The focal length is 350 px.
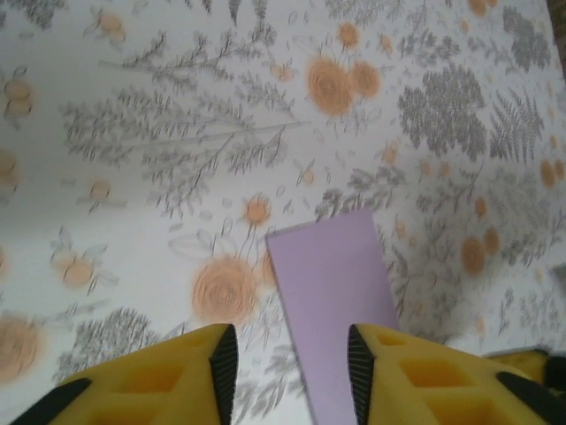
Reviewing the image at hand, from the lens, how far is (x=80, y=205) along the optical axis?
0.561 ft

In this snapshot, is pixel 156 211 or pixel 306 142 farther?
pixel 306 142

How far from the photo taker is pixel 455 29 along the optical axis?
0.376 m

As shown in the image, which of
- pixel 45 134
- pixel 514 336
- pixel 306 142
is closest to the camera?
pixel 45 134

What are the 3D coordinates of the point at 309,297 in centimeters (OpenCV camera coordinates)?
(1.6, 5.8, 23.5)

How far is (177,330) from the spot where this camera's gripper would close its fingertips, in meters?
0.117

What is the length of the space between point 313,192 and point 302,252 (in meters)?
0.044

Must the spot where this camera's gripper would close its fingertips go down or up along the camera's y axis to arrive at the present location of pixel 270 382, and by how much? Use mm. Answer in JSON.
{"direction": "down", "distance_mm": 71}

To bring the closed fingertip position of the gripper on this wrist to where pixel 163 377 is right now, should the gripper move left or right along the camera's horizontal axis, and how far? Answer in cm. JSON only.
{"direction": "left", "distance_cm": 2.8}

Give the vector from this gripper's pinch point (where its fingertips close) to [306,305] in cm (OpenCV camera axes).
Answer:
(1.2, 2.8, 14.0)

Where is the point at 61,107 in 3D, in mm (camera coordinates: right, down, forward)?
(-113, -53, 172)

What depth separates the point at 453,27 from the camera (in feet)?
1.223

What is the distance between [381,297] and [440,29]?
0.289 meters

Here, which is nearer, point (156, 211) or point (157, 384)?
point (157, 384)

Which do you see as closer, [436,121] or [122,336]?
[122,336]

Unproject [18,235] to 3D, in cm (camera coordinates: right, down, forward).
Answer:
(-12.3, 1.1, 15.7)

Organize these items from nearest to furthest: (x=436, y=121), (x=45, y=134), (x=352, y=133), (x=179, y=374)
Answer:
(x=179, y=374), (x=45, y=134), (x=352, y=133), (x=436, y=121)

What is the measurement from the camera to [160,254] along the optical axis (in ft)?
0.618

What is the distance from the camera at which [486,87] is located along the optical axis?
39.6 centimetres

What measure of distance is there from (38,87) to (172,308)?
0.130 meters

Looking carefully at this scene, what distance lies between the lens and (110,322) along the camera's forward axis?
0.564ft

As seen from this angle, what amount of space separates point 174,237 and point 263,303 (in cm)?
6.9

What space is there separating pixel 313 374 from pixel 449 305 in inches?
6.21

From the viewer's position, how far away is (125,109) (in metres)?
0.187

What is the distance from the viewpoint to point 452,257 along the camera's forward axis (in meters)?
0.324

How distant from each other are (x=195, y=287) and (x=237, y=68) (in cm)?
14.2

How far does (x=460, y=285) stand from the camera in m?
0.326
